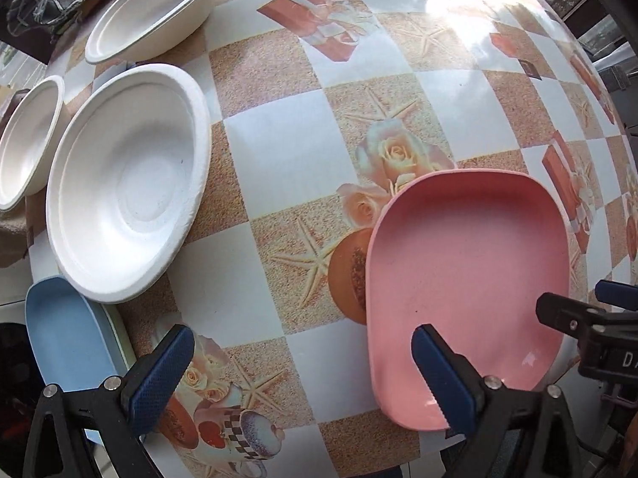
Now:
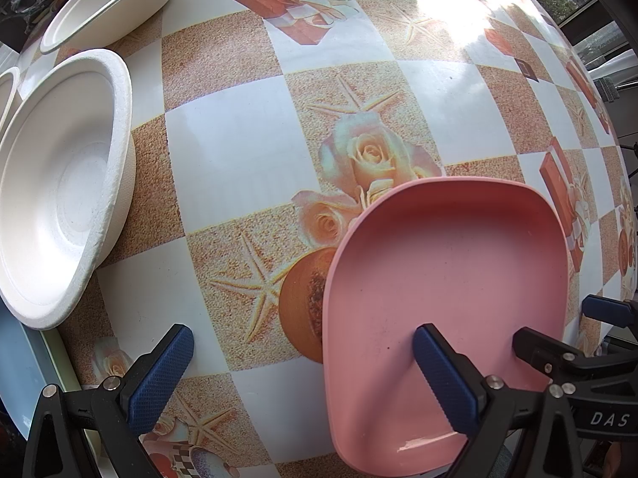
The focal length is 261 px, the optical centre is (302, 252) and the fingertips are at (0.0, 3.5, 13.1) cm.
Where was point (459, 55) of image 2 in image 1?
[467, 62]
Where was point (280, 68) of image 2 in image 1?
[319, 83]
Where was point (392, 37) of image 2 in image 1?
[408, 50]
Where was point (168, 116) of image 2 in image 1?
[226, 122]
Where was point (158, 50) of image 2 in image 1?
[207, 64]
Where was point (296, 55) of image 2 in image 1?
[330, 70]
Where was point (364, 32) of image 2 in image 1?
[385, 48]
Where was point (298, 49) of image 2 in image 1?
[332, 65]
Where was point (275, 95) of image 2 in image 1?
[317, 105]
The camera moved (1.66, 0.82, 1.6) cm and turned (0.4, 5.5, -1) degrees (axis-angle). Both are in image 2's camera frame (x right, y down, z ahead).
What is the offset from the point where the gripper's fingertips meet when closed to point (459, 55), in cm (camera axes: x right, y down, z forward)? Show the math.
Same point in image 1: (467, 62)
Lens distortion: too large to triangulate
Depth by eye ≈ 13.1 cm
Right of the camera ≈ 12.4 cm
Down from the camera ≈ -15.6 cm
Offset = (right, down, depth) - fingertips = (12.4, -15.6, 13.1) - (0.0, 3.5, 13.1) = (12.4, -19.1, 0.0) cm
Would the fingertips close on that exact spot? no
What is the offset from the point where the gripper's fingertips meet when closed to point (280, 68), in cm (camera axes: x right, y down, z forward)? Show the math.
Same point in image 1: (319, 83)
Lens distortion: too large to triangulate
Depth by eye ≈ 13.1 cm
Right of the camera ≈ -1.3 cm
Down from the camera ≈ -11.4 cm
Offset = (right, down, depth) - fingertips = (-1.3, -11.4, 13.1) - (0.0, 3.5, 13.1) = (-1.3, -14.9, 0.0) cm
Would the fingertips close on that exact spot? no
